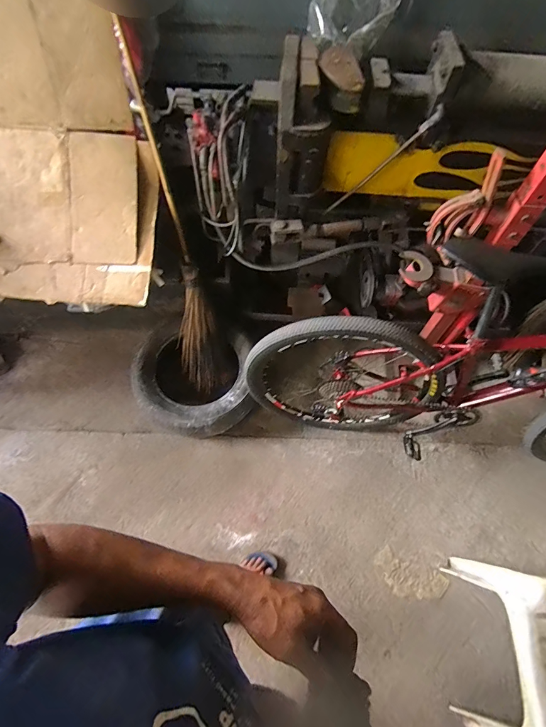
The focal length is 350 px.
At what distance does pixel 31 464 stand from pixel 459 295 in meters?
1.672

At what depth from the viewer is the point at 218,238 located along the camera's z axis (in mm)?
1313

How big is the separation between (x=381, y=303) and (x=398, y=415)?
475 millimetres

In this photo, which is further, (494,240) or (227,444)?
(227,444)

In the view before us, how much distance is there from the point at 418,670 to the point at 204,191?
5.542 feet

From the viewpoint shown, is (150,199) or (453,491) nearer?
(150,199)

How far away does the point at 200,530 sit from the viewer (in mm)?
1279

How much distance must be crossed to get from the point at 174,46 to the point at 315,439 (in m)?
1.432

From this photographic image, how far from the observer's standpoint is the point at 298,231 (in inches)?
45.47

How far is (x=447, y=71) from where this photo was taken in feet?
2.811

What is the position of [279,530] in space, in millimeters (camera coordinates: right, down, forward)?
(24, 610, 1292)

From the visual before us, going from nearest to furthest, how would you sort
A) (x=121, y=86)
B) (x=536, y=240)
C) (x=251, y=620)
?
(x=251, y=620)
(x=121, y=86)
(x=536, y=240)

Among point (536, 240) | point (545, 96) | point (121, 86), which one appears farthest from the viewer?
point (536, 240)

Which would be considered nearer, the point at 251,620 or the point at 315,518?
the point at 251,620

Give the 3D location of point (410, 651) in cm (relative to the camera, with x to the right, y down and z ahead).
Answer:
(44.4, 92.8, 113.9)

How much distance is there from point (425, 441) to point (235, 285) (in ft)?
3.313

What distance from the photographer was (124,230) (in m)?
1.153

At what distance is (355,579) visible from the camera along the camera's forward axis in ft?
4.019

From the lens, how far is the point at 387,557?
1.256 meters

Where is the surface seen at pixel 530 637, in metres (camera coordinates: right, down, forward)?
(0.627, 0.667, 0.856)

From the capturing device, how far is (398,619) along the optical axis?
1.180 metres

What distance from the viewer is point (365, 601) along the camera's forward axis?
3.936 ft

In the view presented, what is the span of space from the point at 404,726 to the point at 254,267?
5.153 ft
